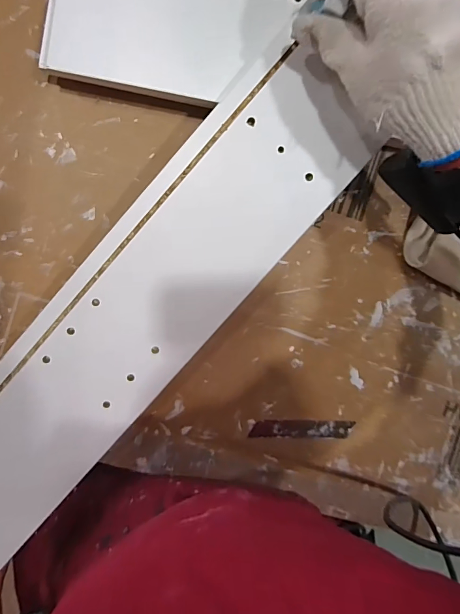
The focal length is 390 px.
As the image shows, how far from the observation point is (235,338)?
0.369 m

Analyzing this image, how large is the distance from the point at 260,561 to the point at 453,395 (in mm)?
288

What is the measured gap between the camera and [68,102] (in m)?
0.296

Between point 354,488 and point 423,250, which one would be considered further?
point 354,488

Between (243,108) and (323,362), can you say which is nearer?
(243,108)

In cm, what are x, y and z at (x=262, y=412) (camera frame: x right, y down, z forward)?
(2.7, 9.5, 38.9)

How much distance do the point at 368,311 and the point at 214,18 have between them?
0.953ft

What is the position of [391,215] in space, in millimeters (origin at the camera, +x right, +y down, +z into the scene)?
(147, -88, 377)

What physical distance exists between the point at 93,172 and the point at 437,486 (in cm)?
44.6

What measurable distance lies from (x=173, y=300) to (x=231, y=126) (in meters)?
0.147

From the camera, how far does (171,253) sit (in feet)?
1.014

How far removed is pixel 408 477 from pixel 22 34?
1.771 ft

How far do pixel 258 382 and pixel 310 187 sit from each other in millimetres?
182

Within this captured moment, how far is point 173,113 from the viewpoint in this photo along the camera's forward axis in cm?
31.7

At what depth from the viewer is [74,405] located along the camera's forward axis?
330 mm

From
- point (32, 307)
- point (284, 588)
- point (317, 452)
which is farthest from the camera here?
point (317, 452)

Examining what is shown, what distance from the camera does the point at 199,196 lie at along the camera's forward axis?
11.85 inches

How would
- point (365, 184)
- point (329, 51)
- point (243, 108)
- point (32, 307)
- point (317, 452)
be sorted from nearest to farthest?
point (329, 51) → point (243, 108) → point (32, 307) → point (365, 184) → point (317, 452)

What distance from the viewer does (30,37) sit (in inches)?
11.04

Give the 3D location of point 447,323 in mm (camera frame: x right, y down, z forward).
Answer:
(205, 11, 413)

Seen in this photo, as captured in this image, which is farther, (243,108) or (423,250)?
(423,250)

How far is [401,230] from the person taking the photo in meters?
0.381

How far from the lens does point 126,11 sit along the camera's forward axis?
268 mm
